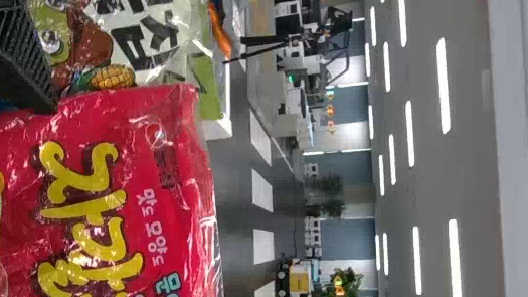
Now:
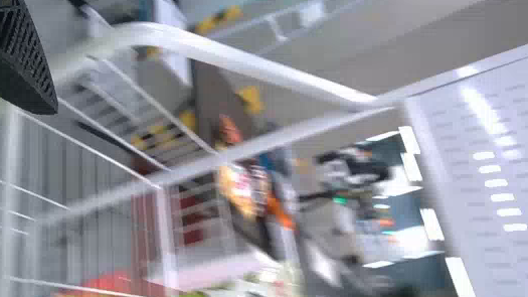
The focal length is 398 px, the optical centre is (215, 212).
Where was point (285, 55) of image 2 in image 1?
out of view
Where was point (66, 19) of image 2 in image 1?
out of view
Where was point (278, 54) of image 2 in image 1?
out of view
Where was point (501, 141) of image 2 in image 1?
out of view
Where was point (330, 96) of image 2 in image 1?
out of view
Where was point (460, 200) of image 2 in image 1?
out of view
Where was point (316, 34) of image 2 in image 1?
out of view
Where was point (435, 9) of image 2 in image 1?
out of view
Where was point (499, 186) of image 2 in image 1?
out of view
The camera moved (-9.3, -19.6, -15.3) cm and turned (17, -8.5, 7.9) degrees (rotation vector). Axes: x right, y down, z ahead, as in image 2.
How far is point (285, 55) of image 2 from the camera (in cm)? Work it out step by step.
Match in image 1: out of view, so can't triangulate
Depth by eye: about 203.0 cm
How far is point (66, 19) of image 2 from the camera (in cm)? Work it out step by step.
Match in image 1: out of view, so can't triangulate
Depth by eye: about 209.3 cm
